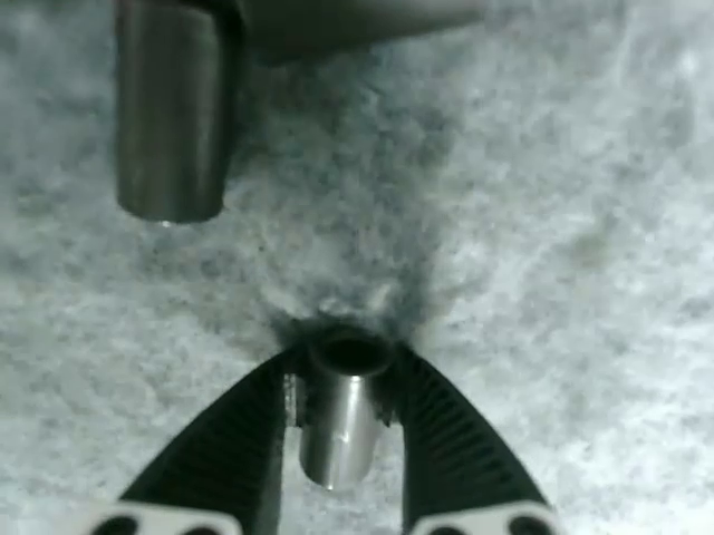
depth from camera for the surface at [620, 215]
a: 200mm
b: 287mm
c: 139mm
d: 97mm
d
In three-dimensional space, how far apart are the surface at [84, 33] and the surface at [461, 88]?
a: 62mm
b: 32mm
a
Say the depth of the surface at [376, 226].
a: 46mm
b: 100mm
b
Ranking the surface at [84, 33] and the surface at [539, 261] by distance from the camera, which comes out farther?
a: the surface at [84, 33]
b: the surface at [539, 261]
b
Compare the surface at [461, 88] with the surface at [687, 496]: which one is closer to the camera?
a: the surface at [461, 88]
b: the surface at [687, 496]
a
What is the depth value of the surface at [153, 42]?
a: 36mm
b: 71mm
b
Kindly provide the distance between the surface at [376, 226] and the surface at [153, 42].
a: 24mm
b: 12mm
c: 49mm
c
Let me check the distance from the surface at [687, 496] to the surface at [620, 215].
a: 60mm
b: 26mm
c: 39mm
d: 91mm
d
